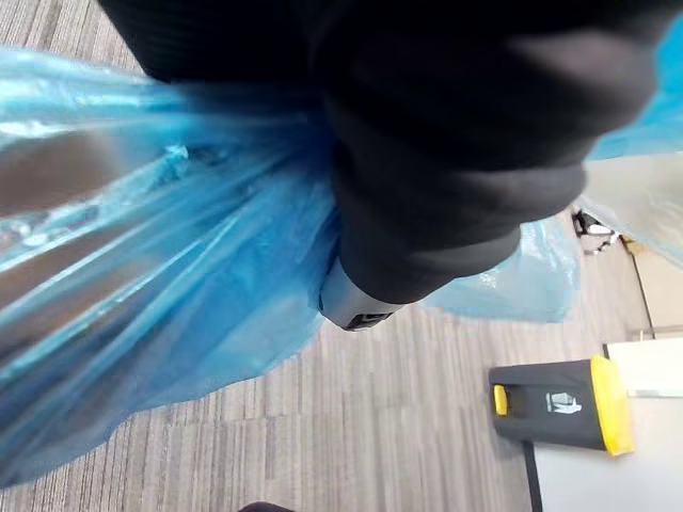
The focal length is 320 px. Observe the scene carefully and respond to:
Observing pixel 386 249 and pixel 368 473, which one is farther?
pixel 368 473

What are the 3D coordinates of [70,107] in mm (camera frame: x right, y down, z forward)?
(-77, -44, 88)

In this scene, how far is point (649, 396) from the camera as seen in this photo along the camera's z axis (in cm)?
135.1

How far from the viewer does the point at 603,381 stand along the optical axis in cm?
121.9

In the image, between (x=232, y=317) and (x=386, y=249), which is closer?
(x=386, y=249)

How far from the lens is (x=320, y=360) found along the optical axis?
0.856 metres

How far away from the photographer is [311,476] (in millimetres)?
772

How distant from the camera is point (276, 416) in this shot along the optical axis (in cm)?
74.0

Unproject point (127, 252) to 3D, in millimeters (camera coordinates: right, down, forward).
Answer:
(-69, -5, 100)

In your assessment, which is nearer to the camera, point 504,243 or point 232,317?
point 504,243

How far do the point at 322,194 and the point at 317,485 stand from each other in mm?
870

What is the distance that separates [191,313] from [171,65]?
0.075m

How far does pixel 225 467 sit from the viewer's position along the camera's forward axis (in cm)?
64.2

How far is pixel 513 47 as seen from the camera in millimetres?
42

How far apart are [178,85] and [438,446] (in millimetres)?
1305

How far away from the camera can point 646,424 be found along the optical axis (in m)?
1.338

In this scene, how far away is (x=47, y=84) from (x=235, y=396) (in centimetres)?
68.8

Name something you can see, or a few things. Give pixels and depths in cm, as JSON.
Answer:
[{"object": "can", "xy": [560, 403], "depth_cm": 130.0}, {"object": "bag", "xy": [140, 289], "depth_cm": 10.2}]
